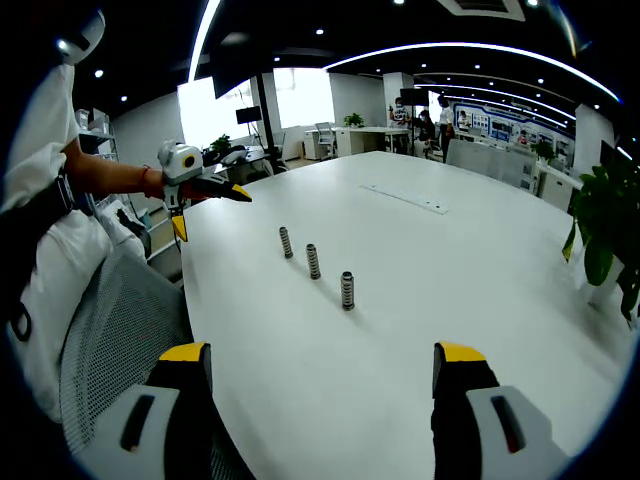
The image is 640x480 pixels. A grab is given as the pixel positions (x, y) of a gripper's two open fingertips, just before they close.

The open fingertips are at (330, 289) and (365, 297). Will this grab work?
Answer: Yes

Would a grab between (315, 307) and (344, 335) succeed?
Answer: No

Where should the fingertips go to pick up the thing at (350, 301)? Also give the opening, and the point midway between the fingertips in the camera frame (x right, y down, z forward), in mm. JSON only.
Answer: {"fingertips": [[335, 301], [359, 284]], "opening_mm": 42, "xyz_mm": [30, 56, 258]}

